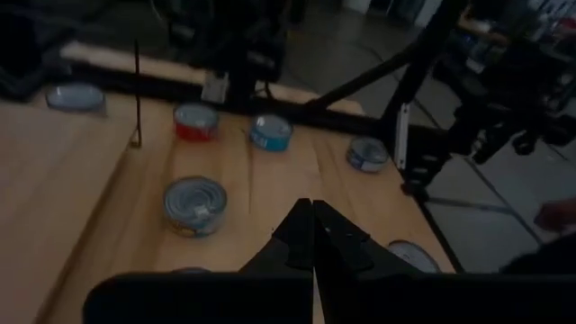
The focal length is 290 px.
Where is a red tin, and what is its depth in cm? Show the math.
Pixel: (195, 121)
Opposite edges: (174, 121), (218, 121)
Size in the image = 218 - 174 = 44 px
Real size ≈ 7.7 cm
Distance = focal length · real size / size in the image = 290 · 7.7 / 44 = 50.8 cm
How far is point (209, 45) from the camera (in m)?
0.425
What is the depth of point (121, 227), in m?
0.368
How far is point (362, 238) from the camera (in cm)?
7.4
